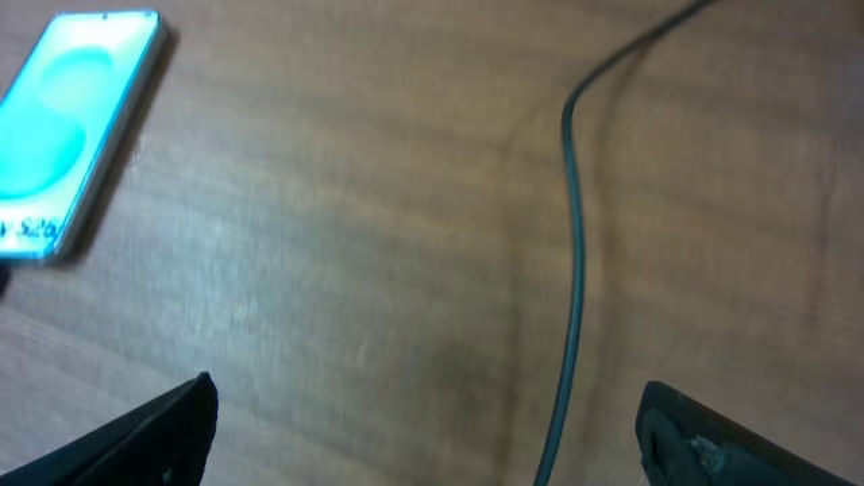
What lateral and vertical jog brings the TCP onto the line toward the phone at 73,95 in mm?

178 mm to the left; 48 mm up

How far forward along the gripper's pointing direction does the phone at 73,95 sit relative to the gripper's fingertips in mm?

154 mm

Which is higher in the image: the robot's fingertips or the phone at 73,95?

the phone at 73,95

